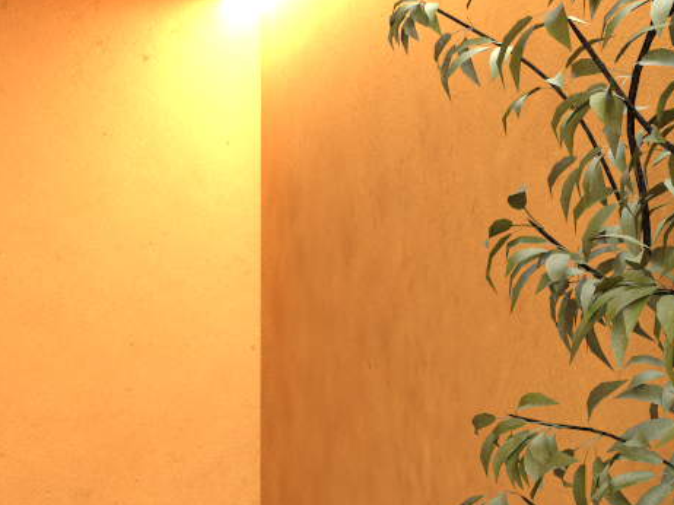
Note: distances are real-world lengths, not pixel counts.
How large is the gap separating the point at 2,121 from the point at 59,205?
333mm

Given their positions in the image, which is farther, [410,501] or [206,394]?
[206,394]

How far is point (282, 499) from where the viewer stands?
14.0ft

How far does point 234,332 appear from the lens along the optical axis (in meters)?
4.61

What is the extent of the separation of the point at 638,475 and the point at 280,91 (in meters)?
3.06

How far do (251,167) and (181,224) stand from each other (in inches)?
12.8

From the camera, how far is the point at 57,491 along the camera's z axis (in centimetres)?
442

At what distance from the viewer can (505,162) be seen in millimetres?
2504

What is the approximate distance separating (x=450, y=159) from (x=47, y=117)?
2.09m

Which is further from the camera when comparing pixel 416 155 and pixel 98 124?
pixel 98 124

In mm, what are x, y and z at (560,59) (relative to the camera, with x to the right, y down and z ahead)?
(391, -337, 2276)

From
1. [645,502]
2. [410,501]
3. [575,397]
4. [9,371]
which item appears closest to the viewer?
[645,502]

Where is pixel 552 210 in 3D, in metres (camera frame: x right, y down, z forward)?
(0.38, -0.07, 2.30)

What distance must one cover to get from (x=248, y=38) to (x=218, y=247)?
29.6 inches

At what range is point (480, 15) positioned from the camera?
8.68 feet

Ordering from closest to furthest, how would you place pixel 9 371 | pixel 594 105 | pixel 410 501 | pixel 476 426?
pixel 594 105
pixel 476 426
pixel 410 501
pixel 9 371

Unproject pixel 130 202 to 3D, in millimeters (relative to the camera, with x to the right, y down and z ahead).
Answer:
(-716, -173, 4535)

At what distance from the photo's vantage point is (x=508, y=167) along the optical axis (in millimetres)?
2491

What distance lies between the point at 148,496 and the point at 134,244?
882mm

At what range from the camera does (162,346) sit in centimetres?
454

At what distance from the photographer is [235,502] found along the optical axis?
15.0ft

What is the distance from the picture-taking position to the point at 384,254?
3238 millimetres

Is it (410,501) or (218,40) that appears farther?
(218,40)
